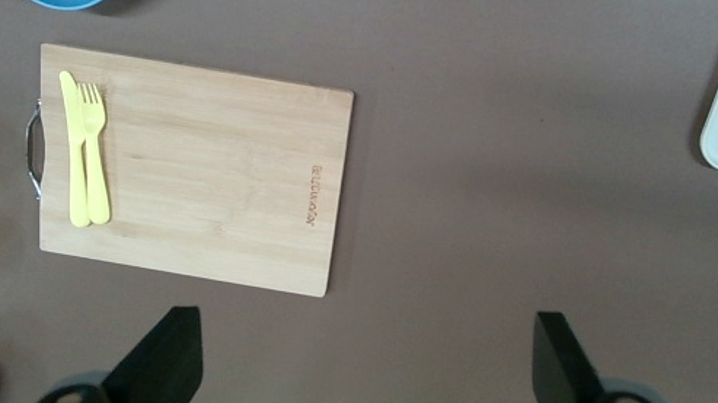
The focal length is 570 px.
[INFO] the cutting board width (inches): 12.8
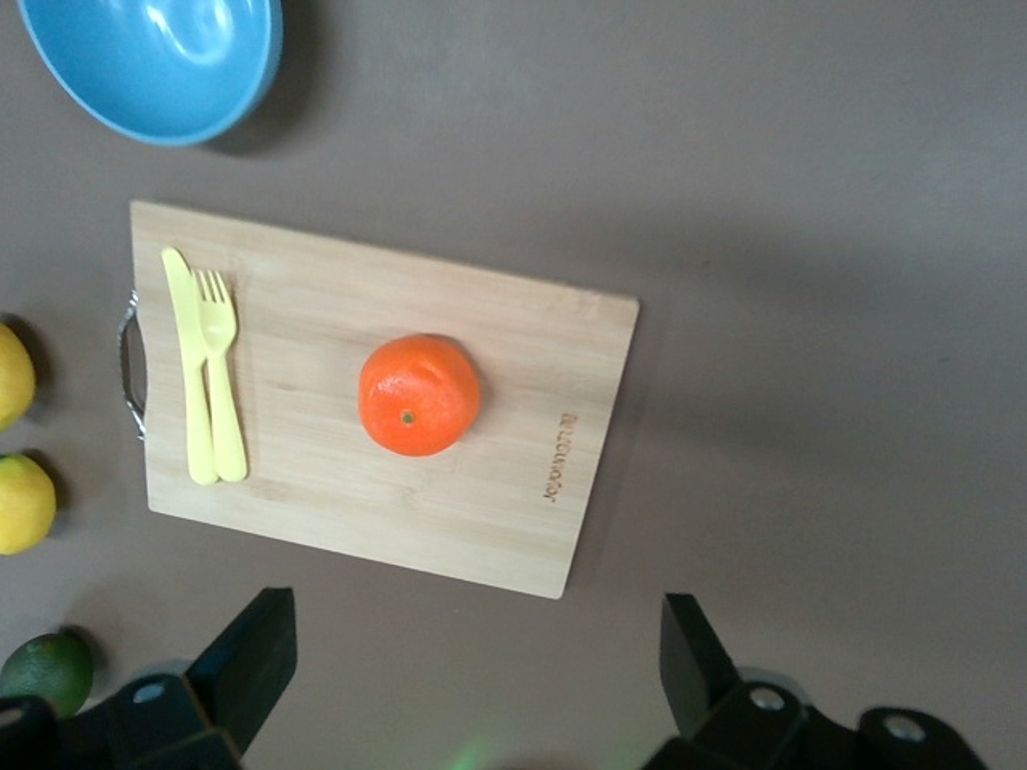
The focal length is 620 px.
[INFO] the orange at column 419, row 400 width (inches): 2.9
